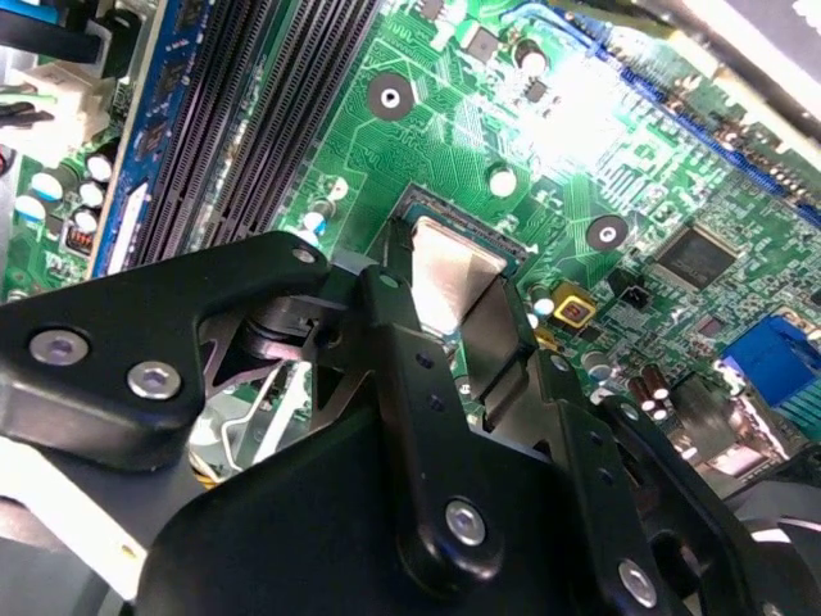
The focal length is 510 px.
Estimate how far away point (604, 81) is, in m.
0.127
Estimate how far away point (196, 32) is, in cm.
11.3
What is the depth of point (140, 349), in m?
0.070
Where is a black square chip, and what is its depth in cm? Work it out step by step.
Position in the image: (694, 257)
Opposite edges: (673, 282), (715, 237)
Size in the image = √((715 - 673)² + (282 - 237)²) = 62 px
True size ≈ 1.8 cm
Depth = focal length · true size / size in the image = 510 · 1.8 / 62 = 14.8 cm
